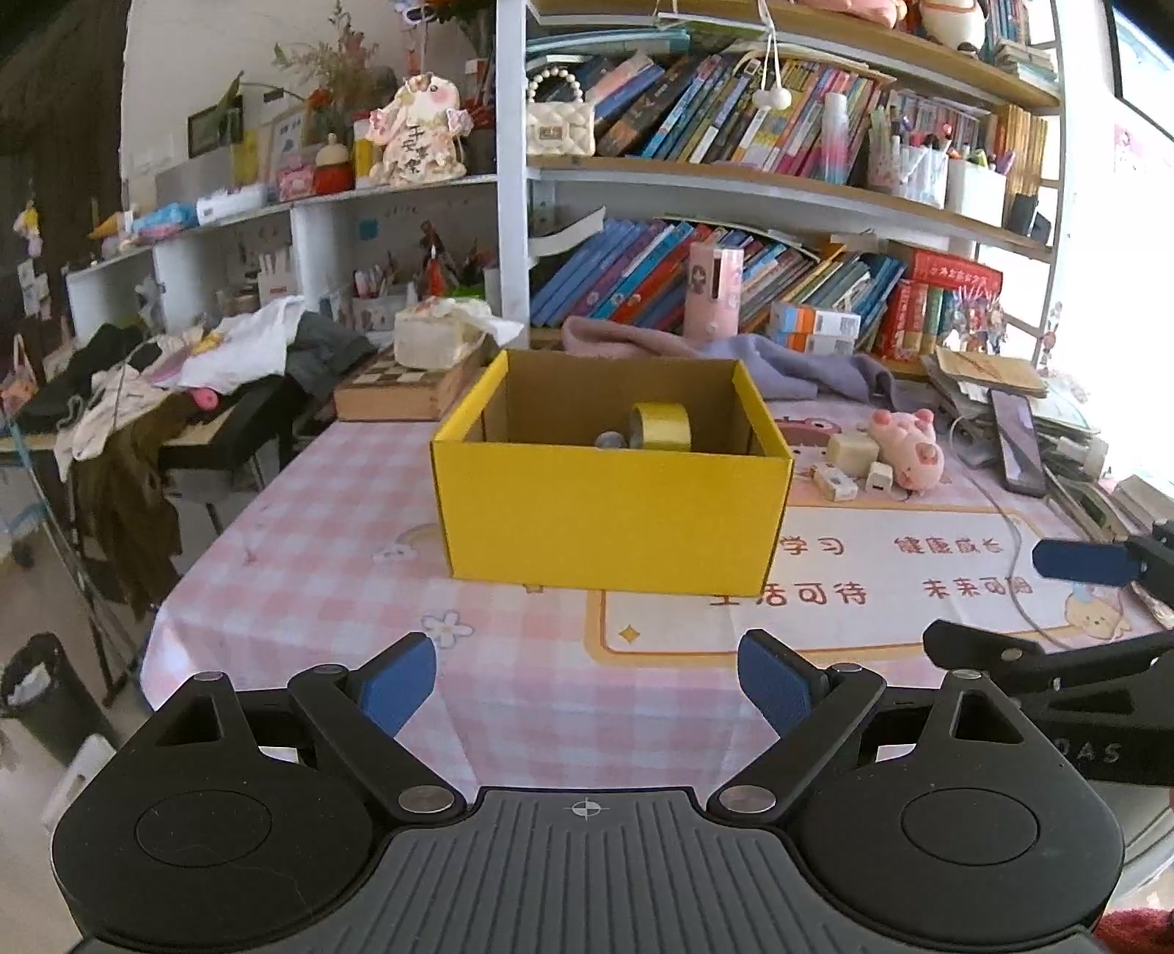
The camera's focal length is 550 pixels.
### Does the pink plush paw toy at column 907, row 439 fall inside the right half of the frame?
yes

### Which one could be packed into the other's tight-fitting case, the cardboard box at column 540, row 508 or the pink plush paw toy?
the pink plush paw toy

